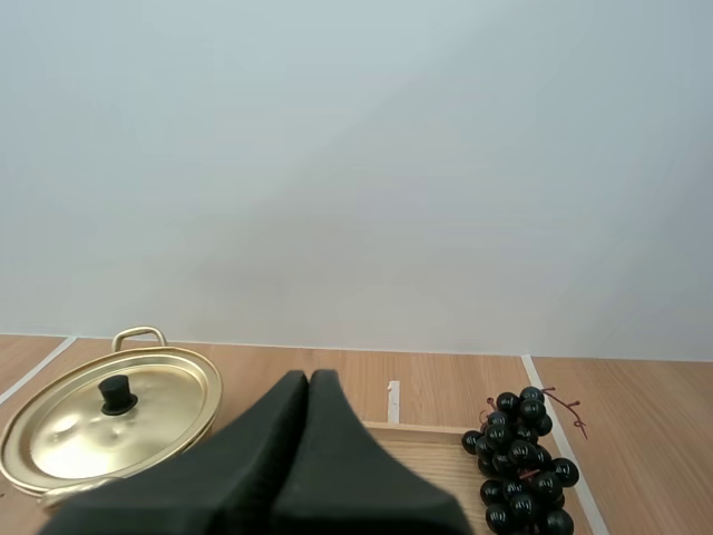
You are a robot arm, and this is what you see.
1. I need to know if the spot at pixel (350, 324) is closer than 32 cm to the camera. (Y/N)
N
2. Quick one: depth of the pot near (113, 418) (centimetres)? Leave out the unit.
35.3
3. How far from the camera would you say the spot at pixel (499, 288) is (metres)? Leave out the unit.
0.511
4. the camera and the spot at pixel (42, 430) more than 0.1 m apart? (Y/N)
Y
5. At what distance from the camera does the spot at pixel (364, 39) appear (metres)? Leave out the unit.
0.408
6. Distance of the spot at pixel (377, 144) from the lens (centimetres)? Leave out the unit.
45.0
